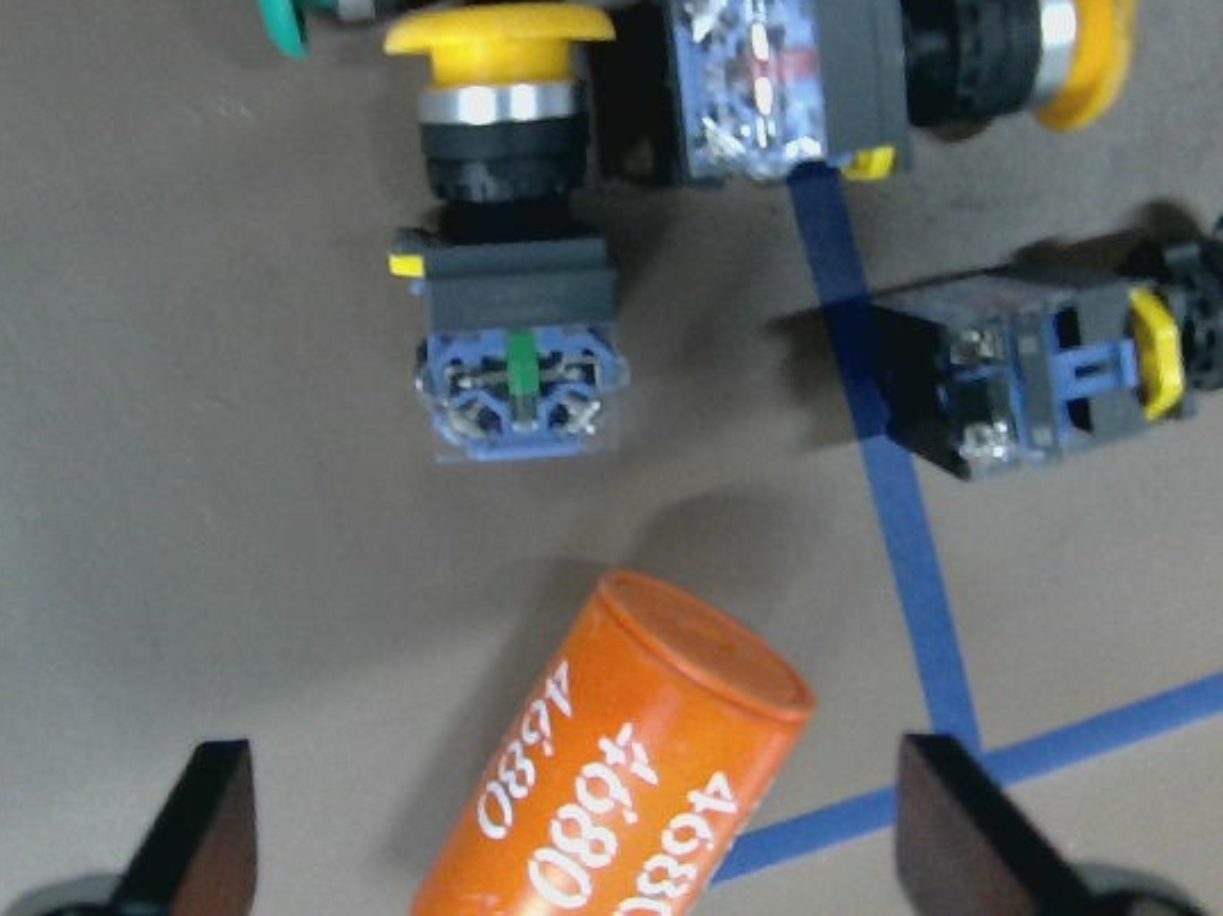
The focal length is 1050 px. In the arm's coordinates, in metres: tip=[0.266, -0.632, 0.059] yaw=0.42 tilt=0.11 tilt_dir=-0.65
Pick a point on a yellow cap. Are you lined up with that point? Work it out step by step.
Yellow cap: at (512, 42)
Spot straight below the gripper: (558, 649)
Gap right in the picture ~ -0.009 m
Gap up in the picture ~ 0.107 m
Picture right, in the arm's axes = (cos(yaw), sin(yaw)) = (cos(0.42), sin(0.42)) = (0.913, 0.408)
Picture up, in the arm's axes = (-sin(yaw), cos(yaw)) = (-0.408, 0.913)
Move = gap right * picture right + gap up * picture up = -0.009 * (0.913, 0.408) + 0.107 * (-0.408, 0.913) = (-0.052, 0.094) m
Target = tip + move = (0.266, -0.632) + (-0.052, 0.094) = (0.214, -0.538) m
Length of the move = sqrt((-0.052)**2 + 0.094**2) = 0.107 m
Lined up (within 0.02 m)? 0.107 >= 0.02, so no
